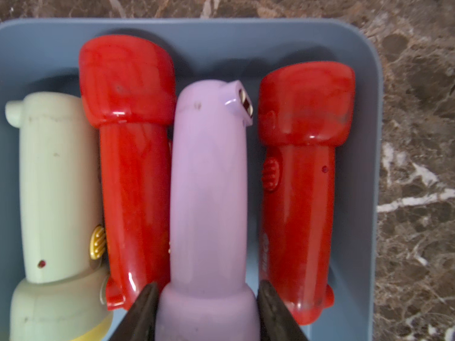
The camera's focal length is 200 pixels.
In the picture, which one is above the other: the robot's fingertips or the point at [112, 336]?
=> the robot's fingertips
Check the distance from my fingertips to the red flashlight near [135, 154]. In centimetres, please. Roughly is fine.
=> 7
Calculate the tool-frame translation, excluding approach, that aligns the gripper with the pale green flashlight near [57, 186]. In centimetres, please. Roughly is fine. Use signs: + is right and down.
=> [-7, -4]
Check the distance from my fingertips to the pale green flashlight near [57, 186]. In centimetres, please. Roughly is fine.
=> 9
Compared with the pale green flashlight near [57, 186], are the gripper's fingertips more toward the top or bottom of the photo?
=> bottom
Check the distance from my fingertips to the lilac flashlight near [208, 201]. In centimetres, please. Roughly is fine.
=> 4
